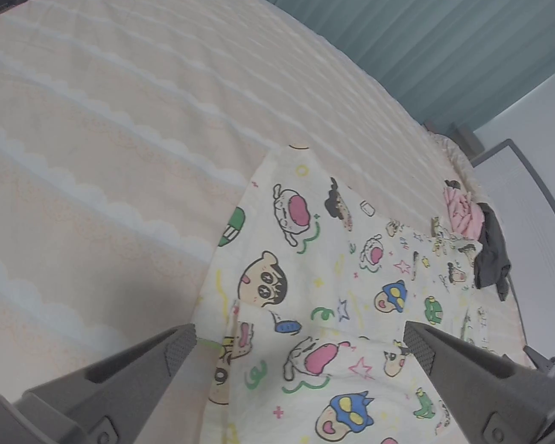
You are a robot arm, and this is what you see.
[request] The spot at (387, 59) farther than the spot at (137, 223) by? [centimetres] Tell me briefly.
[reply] About 92.6 centimeters.
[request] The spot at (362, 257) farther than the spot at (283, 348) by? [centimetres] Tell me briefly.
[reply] About 10.8 centimeters.
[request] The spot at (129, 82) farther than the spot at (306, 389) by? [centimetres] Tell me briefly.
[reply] About 5.9 centimeters.
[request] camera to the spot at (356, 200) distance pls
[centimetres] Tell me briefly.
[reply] About 26.7 centimeters from the camera.
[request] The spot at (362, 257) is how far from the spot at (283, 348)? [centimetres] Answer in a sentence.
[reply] The distance is about 15.2 centimeters.
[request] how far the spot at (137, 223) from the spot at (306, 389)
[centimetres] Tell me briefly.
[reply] roughly 16.3 centimeters
